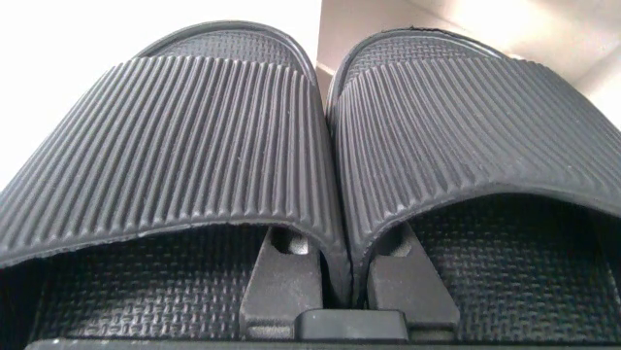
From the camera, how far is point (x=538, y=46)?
51.6 cm

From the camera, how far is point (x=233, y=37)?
16.0 cm

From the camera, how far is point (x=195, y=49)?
15.0 cm

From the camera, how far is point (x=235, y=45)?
15.5 cm

